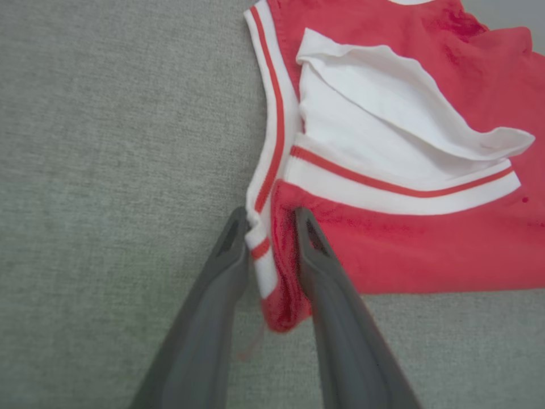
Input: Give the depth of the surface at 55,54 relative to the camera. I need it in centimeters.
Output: ~12.5 cm.
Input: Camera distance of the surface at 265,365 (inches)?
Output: ~4.5 in.
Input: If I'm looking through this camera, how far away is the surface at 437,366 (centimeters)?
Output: ~12.9 cm.
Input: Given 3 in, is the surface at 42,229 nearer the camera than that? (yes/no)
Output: No.
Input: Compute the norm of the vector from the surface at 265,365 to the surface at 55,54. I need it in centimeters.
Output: ~16.7 cm.
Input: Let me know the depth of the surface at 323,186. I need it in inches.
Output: ~5.0 in.
